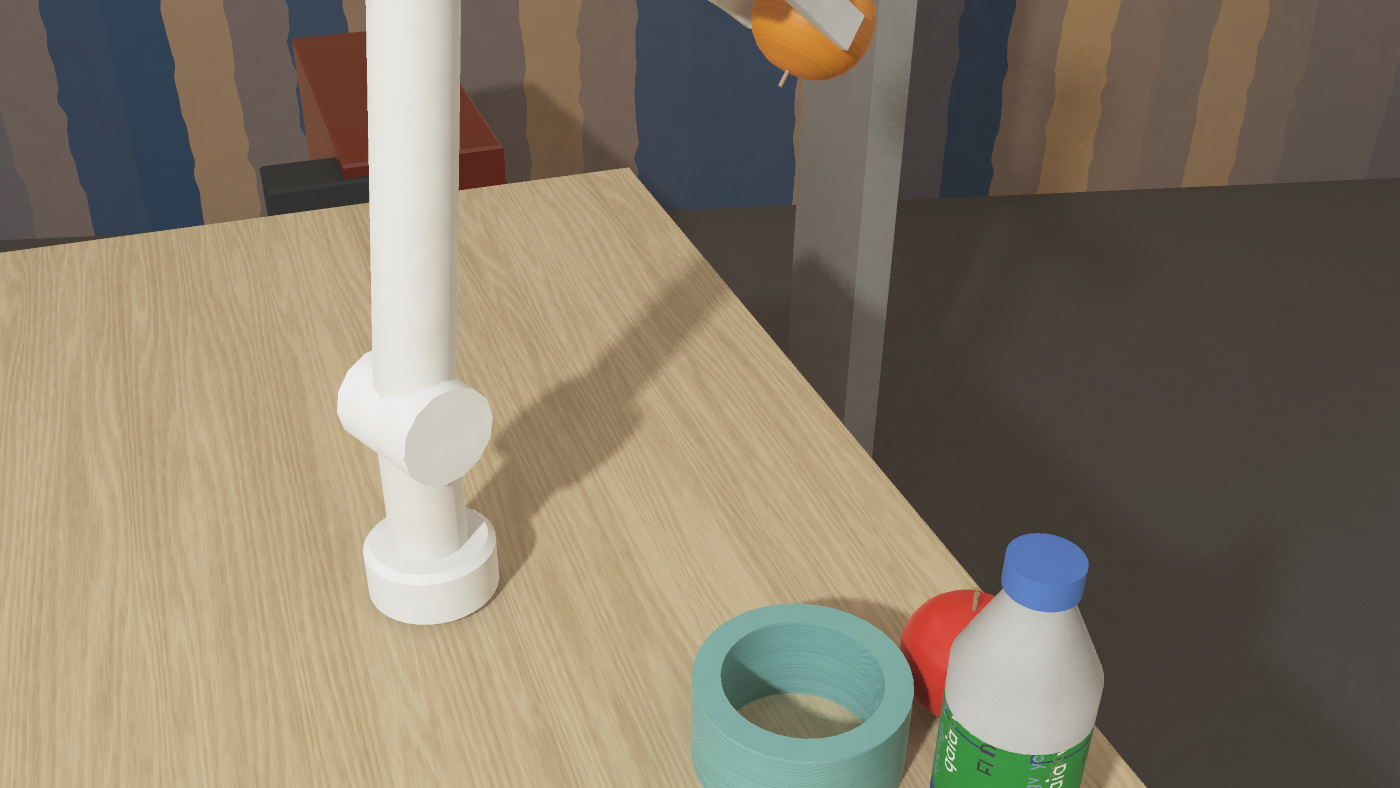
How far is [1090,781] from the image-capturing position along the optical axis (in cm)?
64.2

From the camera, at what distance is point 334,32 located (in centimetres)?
278.7

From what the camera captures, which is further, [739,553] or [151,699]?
[739,553]

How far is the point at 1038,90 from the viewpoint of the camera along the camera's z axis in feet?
10.054

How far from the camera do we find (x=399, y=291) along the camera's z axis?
63.9cm

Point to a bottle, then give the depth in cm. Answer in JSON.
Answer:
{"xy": [1022, 678], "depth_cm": 50.6}

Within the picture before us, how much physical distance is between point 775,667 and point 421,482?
19.8 cm

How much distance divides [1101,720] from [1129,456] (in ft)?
2.088

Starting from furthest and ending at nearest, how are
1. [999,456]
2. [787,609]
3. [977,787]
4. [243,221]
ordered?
[999,456], [243,221], [787,609], [977,787]

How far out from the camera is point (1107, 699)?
1.820 m

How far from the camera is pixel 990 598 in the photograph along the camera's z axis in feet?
2.175

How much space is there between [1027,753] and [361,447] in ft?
1.632

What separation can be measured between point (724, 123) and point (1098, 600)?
1.456 metres

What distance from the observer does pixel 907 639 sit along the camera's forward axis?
661 millimetres

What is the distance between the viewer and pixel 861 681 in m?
0.661

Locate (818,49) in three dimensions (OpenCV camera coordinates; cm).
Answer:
(6.7, -19.4, 77.0)

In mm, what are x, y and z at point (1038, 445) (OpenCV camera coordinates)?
(577, 88, 2323)
